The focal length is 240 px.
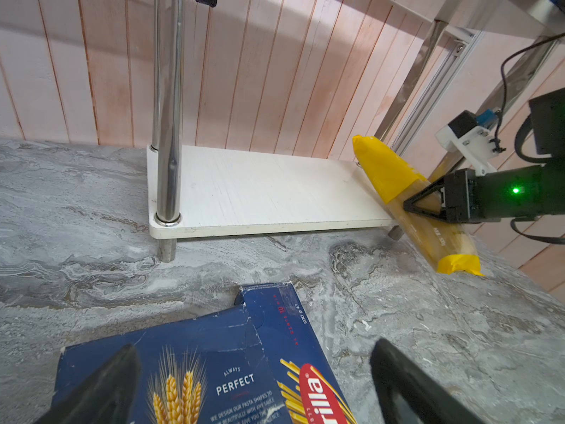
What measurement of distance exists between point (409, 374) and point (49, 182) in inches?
18.10

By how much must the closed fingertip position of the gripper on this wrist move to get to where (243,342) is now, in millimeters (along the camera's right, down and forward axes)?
(-20, 44, 90)

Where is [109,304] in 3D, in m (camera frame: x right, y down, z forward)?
(-0.181, 0.091, 0.227)

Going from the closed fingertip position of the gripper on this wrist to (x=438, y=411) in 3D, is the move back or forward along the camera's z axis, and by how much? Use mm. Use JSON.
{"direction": "back", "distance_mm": 27}

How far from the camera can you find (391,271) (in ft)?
1.409

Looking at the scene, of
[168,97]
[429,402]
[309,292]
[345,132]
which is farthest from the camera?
[345,132]

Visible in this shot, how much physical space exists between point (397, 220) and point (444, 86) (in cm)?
54.6

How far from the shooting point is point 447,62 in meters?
0.740

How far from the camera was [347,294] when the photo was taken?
355mm

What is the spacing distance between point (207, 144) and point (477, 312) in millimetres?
598

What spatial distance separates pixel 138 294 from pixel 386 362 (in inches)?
10.03

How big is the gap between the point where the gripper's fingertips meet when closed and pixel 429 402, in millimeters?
57

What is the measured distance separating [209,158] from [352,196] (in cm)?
25.8

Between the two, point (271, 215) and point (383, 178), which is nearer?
point (271, 215)

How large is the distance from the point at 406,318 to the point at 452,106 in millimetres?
653

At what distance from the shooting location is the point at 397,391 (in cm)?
8.3

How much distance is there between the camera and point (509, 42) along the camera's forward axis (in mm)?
659

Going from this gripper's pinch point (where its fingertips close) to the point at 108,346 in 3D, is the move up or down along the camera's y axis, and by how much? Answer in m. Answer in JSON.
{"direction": "down", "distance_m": 0.034}

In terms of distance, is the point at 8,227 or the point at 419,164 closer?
the point at 8,227

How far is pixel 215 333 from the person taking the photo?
0.590 ft

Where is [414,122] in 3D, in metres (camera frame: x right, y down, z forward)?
(0.415, -0.265, 0.818)

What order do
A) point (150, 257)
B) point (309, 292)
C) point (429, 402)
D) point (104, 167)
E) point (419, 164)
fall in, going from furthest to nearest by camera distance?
1. point (419, 164)
2. point (104, 167)
3. point (309, 292)
4. point (150, 257)
5. point (429, 402)

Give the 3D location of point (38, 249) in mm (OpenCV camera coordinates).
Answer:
(-280, 40, 240)

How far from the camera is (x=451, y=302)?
1.397 ft

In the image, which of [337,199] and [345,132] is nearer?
[337,199]

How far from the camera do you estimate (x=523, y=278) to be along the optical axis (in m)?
0.572

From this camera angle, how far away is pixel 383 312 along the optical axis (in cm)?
35.3
